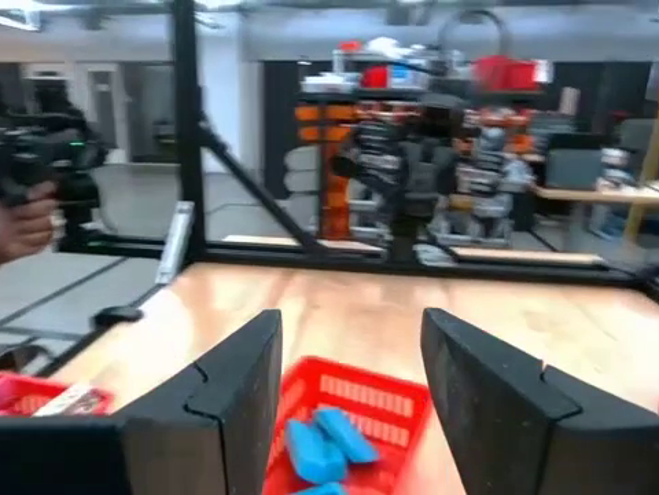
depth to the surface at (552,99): 3.96 m
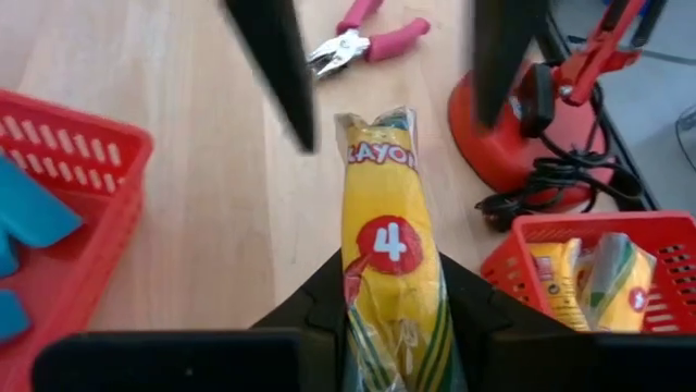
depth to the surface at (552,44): 0.38 m
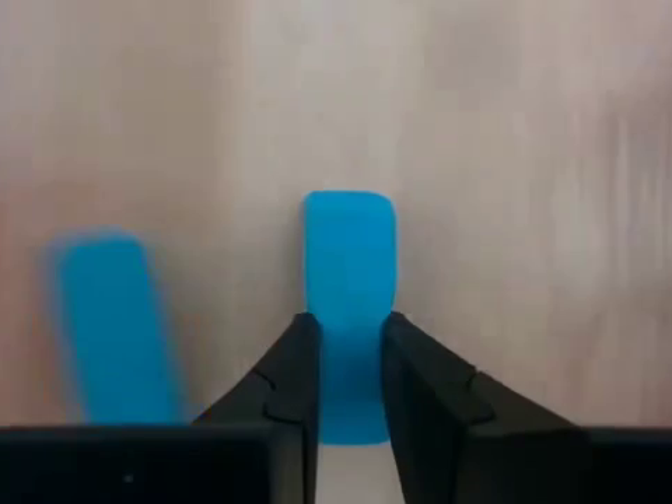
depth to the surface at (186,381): 0.12 m
